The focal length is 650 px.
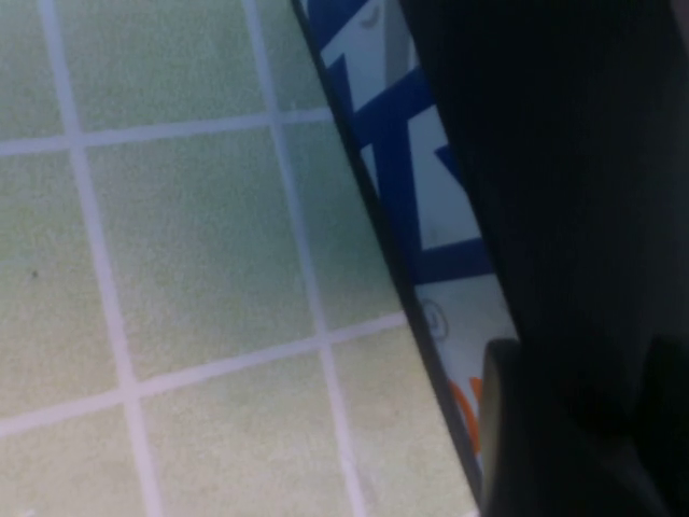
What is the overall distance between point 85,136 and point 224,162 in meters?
0.03

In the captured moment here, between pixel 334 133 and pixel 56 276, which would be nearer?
pixel 56 276

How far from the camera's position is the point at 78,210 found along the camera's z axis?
4.71 inches

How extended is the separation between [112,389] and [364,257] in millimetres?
57

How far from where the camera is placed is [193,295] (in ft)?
0.41

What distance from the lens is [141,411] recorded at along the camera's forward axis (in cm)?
12.0

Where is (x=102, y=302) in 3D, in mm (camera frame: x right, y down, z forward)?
(-44, 5, 120)

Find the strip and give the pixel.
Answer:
(415, 206)

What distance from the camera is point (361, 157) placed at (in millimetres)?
137

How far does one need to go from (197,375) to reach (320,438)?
0.03 metres

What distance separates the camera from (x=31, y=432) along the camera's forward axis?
11.3cm

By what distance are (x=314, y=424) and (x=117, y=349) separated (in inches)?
1.62

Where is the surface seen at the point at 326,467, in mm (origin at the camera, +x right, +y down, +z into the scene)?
(-3, 40, 132)

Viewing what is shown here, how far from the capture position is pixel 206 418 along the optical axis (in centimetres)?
12.4

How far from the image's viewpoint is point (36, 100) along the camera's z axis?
0.12 m

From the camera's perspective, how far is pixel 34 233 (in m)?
0.12
